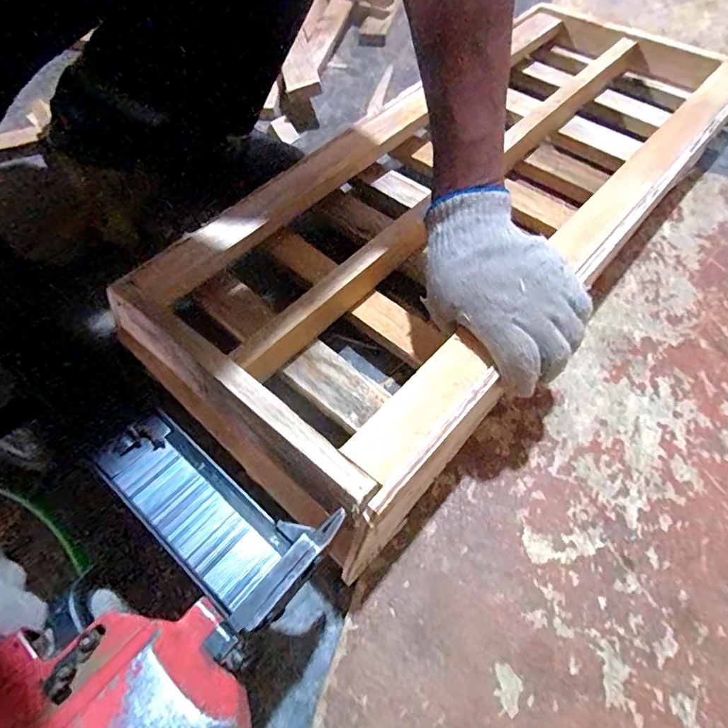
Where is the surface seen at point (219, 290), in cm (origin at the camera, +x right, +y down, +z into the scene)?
(-13.3, -7.0, 44.6)

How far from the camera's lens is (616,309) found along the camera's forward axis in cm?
45.3

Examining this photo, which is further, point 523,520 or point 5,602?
point 523,520

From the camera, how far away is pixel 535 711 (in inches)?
11.94

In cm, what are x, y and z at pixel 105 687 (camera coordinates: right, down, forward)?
(-10.1, 12.5, 20.1)

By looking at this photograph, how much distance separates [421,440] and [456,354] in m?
0.072

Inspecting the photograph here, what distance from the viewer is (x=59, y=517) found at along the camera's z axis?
383 mm

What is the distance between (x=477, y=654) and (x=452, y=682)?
0.072ft

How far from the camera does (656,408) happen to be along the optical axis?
39.8cm

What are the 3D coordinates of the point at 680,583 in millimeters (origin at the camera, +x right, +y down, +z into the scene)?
(212, 144, 335)

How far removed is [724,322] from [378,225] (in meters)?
0.336

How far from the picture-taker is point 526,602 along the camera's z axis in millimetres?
332

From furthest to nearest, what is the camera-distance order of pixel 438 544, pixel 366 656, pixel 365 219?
pixel 365 219 → pixel 438 544 → pixel 366 656

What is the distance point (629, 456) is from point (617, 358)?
0.090 m

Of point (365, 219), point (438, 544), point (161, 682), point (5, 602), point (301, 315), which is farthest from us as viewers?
point (365, 219)

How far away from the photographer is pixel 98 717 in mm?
195

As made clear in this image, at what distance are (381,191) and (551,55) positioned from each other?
405mm

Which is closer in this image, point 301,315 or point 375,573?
point 375,573

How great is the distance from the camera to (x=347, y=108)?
65.7 cm

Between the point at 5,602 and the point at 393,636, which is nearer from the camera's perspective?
the point at 5,602

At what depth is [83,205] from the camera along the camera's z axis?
0.460 metres

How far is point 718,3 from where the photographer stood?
29.11 inches

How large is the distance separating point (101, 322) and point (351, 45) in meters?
0.612
